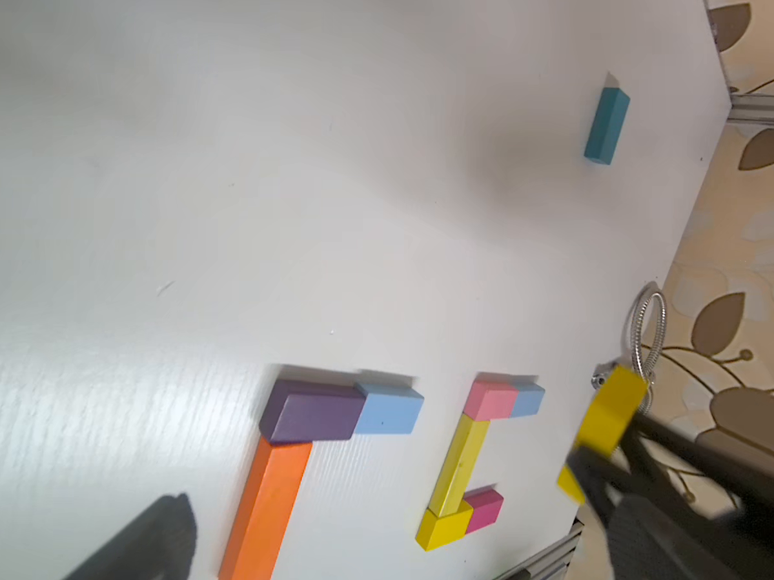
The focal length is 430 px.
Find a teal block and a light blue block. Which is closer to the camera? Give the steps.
Teal block: at (612, 104), depth ~ 38.7 cm
Light blue block: at (393, 402), depth ~ 29.4 cm
Compare the depths: 29.4 < 38.7
Closer to the camera: light blue block
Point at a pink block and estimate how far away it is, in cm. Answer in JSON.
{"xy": [492, 397], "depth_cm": 38.5}
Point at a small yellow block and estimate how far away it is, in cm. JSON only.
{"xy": [445, 529], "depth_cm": 39.6}
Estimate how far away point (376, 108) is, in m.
0.237
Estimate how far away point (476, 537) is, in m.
0.481
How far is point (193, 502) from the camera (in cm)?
23.0
